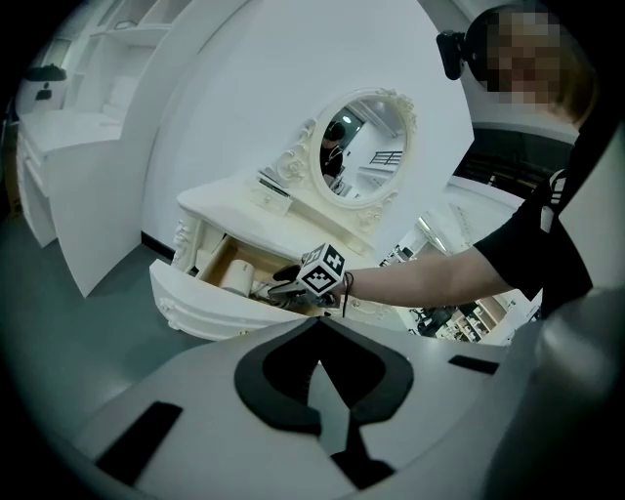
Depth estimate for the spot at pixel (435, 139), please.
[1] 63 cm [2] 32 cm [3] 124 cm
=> 1
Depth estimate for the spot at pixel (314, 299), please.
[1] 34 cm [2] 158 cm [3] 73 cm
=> 1
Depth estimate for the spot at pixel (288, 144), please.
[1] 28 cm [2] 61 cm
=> 2
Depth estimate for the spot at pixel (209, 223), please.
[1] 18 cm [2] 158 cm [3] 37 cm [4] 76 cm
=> 3
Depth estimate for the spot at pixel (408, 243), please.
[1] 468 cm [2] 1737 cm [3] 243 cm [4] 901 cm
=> 1
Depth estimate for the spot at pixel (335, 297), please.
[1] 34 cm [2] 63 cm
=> 1
